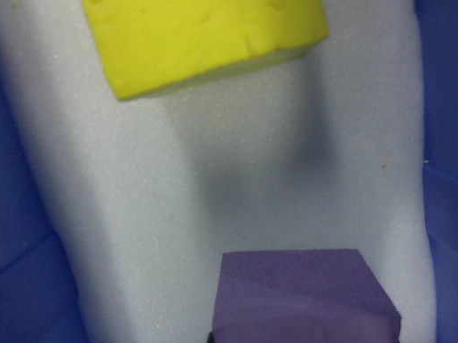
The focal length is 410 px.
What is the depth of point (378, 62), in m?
0.169
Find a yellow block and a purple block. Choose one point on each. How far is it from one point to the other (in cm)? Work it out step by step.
Yellow block: at (157, 39), depth ≈ 10.9 cm
Purple block: at (305, 329), depth ≈ 12.9 cm
Difference across the image ≈ 9.3 cm
Depth difference = 12.9 - 10.9 = 2.0 cm
Distance = sqrt(difference across the image^2 + depth difference^2) = sqrt(9.3^2 + 2.0^2) = 9.5 cm
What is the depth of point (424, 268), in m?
0.197
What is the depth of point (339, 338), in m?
0.129
